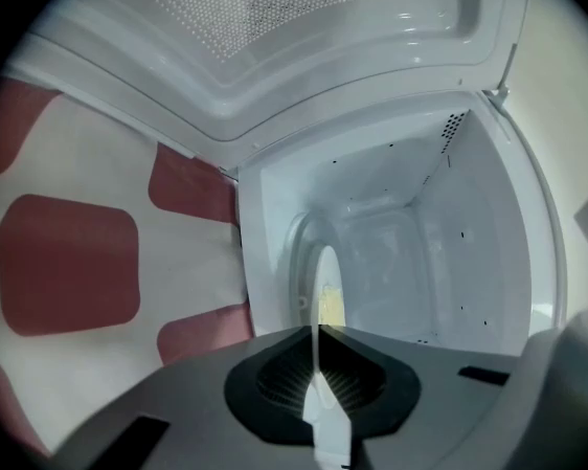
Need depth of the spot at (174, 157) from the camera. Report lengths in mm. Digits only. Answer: 110
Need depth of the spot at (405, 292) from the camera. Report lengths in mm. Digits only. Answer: 267
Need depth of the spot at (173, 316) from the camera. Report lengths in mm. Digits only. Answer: 85
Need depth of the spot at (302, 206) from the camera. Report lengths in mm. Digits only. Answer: 190
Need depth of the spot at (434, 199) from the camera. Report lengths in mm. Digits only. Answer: 178
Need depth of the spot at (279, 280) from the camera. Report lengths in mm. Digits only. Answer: 122
